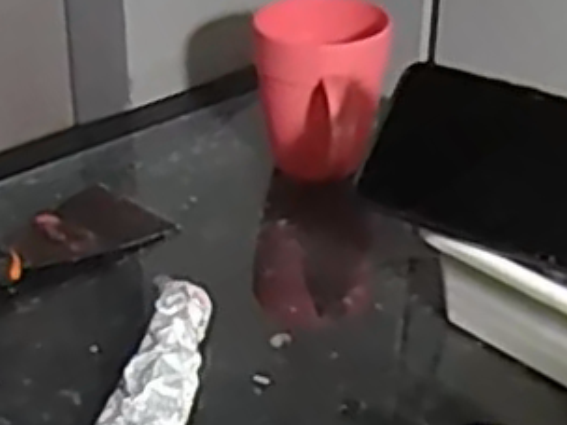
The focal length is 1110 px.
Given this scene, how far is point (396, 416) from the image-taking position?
0.539m

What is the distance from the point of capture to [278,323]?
596 mm

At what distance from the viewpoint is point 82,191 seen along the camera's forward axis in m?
0.700

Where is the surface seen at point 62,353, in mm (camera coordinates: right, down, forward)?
(-112, 72, 557)

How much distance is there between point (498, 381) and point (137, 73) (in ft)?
1.180

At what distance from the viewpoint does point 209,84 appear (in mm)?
820

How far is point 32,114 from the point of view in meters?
0.800

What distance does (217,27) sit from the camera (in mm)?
806

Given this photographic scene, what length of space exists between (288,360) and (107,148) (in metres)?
0.244

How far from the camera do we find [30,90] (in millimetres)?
797

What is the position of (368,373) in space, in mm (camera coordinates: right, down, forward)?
(40, 79, 565)

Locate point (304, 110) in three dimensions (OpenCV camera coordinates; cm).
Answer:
(1.1, -5.9, 66.2)

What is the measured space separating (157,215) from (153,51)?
0.174 meters

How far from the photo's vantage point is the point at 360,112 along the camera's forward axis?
25.64 inches

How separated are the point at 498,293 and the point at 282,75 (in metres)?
0.187

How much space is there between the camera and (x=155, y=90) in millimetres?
808
